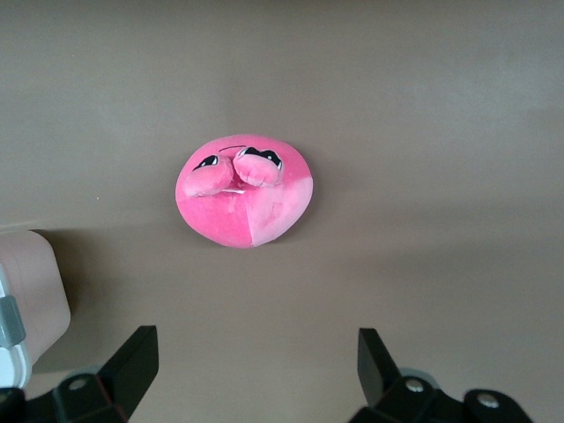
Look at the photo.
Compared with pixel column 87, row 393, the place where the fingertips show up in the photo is higher.
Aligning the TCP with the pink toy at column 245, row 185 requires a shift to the left.
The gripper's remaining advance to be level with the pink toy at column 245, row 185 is 24.7 cm.
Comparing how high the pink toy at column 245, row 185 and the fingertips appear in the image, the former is higher.
